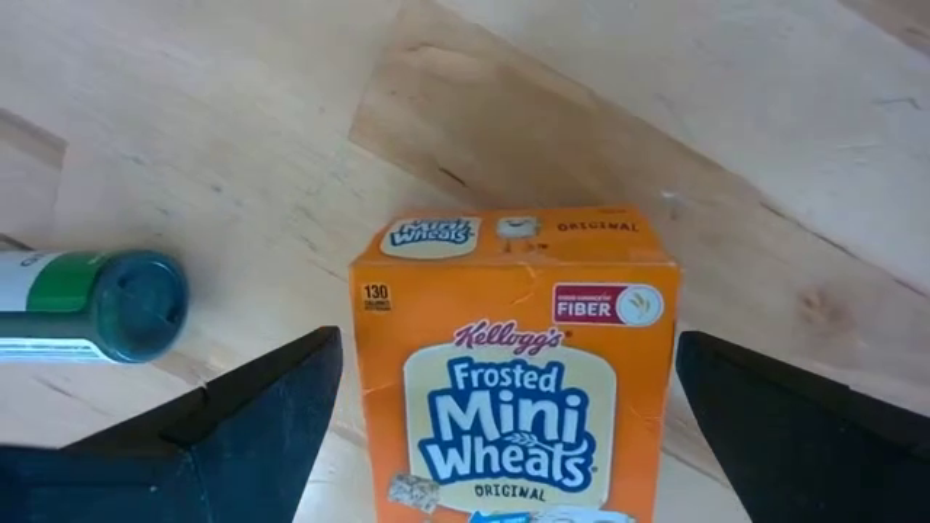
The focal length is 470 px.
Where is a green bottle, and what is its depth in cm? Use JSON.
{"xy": [92, 304], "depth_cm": 12.9}
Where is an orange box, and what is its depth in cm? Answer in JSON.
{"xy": [515, 299], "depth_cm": 10.2}
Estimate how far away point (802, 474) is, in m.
0.07
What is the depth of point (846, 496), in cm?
6.5
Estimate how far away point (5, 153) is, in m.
0.15
